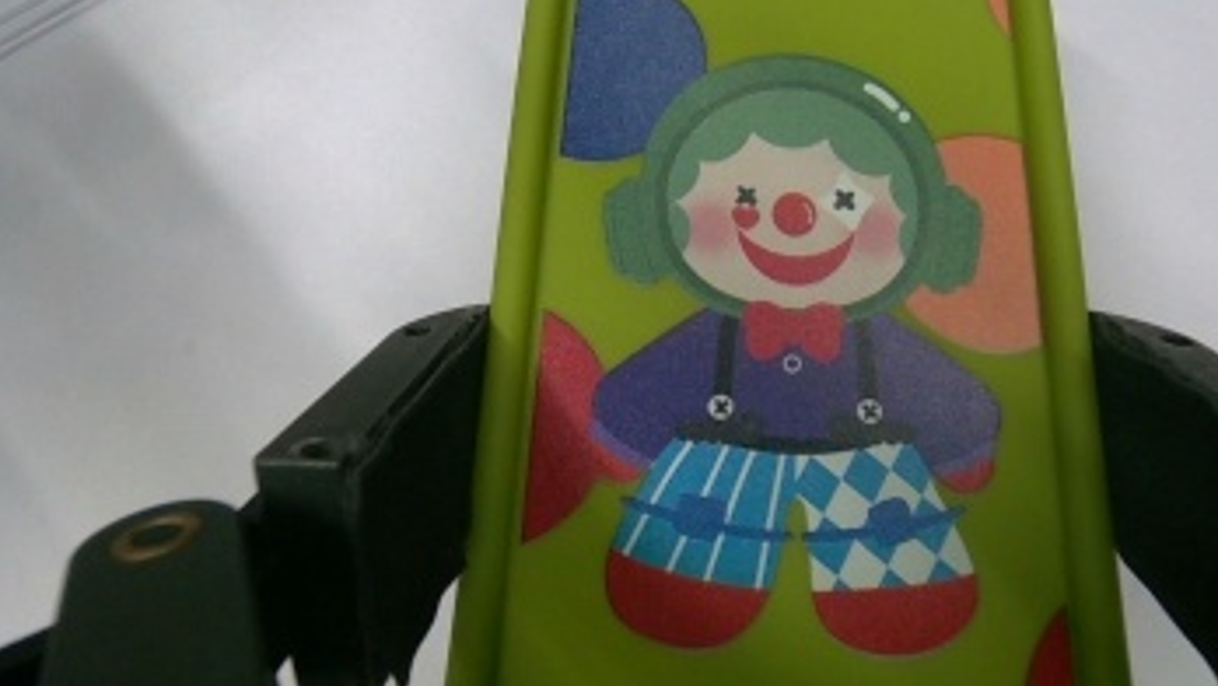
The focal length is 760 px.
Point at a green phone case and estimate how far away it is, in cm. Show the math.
Pixel: (792, 523)
Edge pixels: (495, 294), (1079, 294)
Span in pixels = 1079 - 495 = 584 px
Real span ~ 6.5 cm
Distance from the camera = focal length * real span / span in pixels = 760 * 6.5 / 584 = 8.5 cm
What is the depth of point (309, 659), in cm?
6.2
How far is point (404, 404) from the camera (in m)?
0.068
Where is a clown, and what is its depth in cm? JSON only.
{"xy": [792, 404], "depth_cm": 8.2}
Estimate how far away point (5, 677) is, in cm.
5.4
